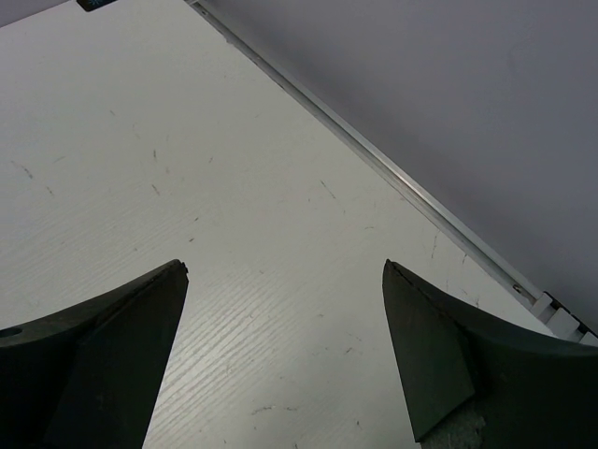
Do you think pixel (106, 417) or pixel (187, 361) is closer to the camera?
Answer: pixel (106, 417)
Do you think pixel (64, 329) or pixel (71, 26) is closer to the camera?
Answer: pixel (64, 329)
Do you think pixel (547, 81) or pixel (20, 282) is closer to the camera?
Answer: pixel (547, 81)
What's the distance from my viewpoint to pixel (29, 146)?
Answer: 38.3 cm
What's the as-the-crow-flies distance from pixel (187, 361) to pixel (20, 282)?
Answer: 16.9 cm
